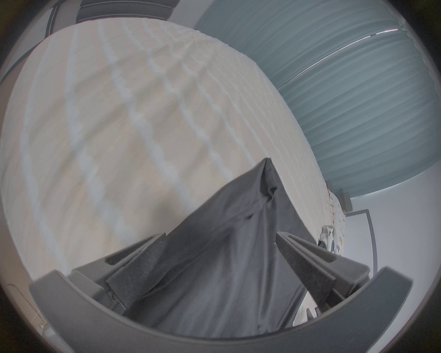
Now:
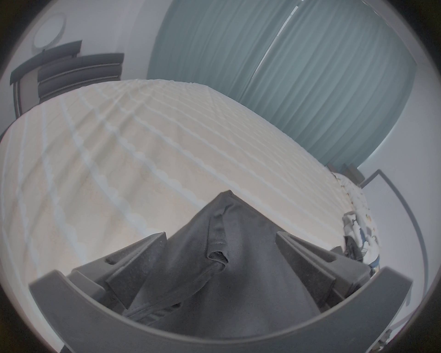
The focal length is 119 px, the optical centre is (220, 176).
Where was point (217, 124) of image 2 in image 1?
[264, 106]
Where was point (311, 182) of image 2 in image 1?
[312, 187]
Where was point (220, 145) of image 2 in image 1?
[265, 126]
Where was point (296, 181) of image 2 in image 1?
[303, 180]
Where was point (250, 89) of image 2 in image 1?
[292, 83]
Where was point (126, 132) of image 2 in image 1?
[204, 82]
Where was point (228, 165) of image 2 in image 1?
[269, 145]
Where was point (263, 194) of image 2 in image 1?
[284, 177]
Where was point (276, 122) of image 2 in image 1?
[301, 123]
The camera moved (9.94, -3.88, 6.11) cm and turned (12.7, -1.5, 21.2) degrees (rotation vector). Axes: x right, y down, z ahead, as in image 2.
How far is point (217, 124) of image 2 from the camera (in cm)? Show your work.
In image 1: (264, 106)
Lens distortion: too large to triangulate
Depth by eye ≈ 40.1 cm
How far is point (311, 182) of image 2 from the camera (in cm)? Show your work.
In image 1: (312, 187)
Lens distortion: too large to triangulate
Depth by eye ≈ 44.9 cm
